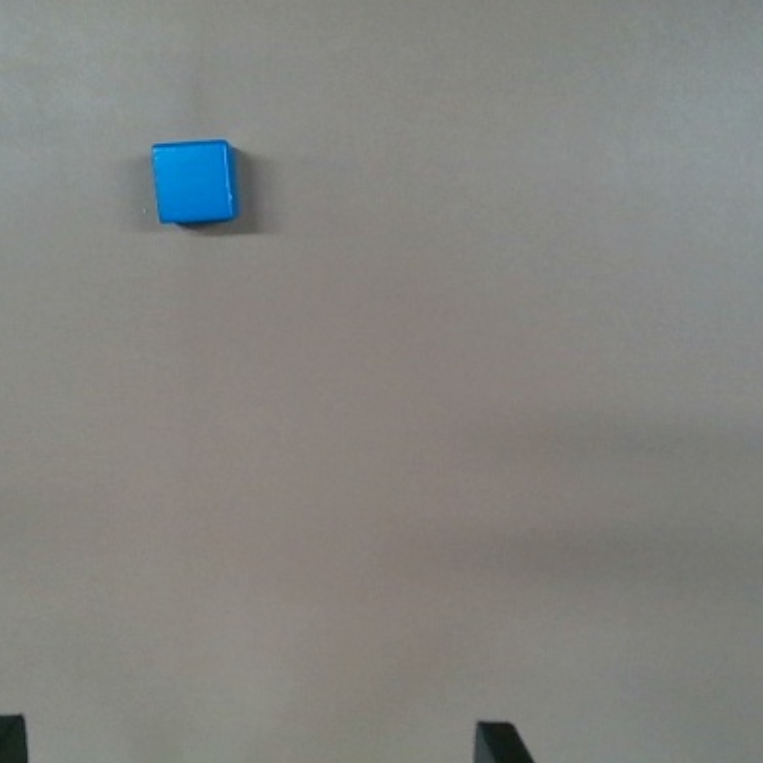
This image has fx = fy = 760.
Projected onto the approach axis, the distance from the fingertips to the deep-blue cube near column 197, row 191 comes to 36.5 cm.
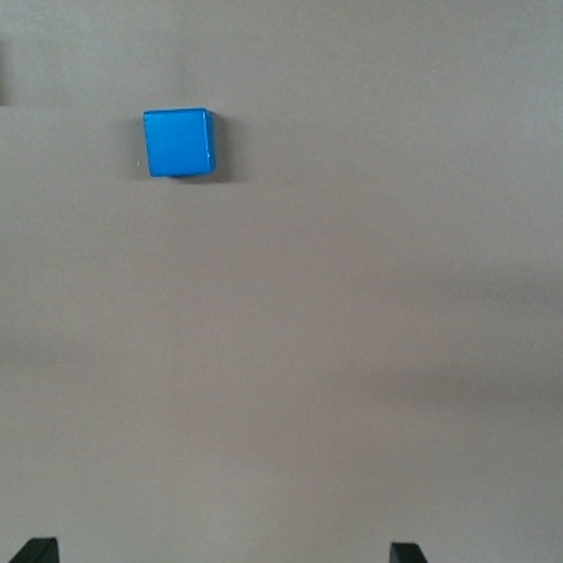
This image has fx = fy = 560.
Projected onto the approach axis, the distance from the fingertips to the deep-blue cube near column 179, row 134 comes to 30.5 cm.
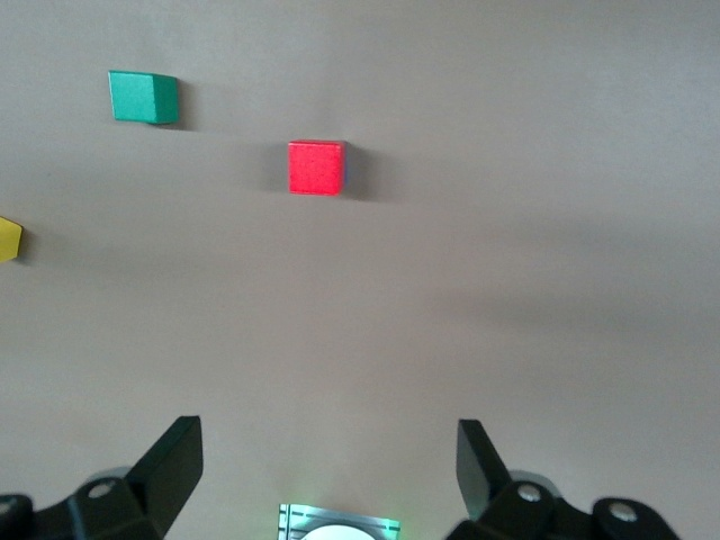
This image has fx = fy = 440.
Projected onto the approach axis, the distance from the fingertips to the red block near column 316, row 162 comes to 29.3 cm.
